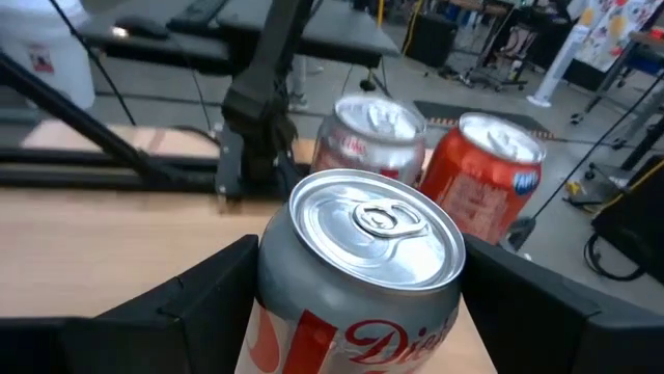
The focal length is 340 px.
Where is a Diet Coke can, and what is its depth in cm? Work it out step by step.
Pixel: (363, 252)
Edges: (258, 264), (458, 303)
Span in pixels = √((458 − 258)² + (303 − 264)²) = 204 px
Physical span ≈ 5.6 cm
Distance = focal length × physical span / span in pixels = 340 × 5.6 / 204 = 9.3 cm
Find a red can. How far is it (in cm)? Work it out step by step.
Pixel: (480, 182)
Edges: (438, 144), (525, 202)
Span in pixels = √((525 − 438)² + (202 − 144)²) = 105 px
Physical span ≈ 6.1 cm
Distance = focal length × physical span / span in pixels = 340 × 6.1 / 105 = 19.8 cm
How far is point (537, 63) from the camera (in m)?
4.319
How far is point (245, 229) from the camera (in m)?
0.466
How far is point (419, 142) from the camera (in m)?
0.185
